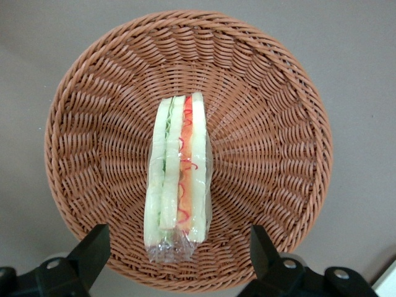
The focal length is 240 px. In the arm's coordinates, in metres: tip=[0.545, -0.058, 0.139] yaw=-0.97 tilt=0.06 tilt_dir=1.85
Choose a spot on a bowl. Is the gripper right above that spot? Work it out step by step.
Bowl: at (272, 123)
Spot straight below the gripper: (184, 218)
Offset right in the image ≈ 0.089 m
Offset up in the image ≈ 0.066 m
Image right, in the arm's axes = (cos(yaw), sin(yaw)) = (cos(-0.97), sin(-0.97)) = (0.565, -0.825)
Image up, in the arm's axes = (-sin(yaw), cos(yaw)) = (0.825, 0.565)
Move = offset right · image right + offset up · image up = 0.089 · (0.565, -0.825) + 0.066 · (0.825, 0.565) = (0.105, -0.036) m
New position = tip + move = (0.545, -0.058) + (0.105, -0.036) = (0.650, -0.094) m
Length of the move = √(0.105² + (-0.036)²) = 0.111 m
Lined up (within 0.02 m)? 0.111 ≥ 0.02, so no
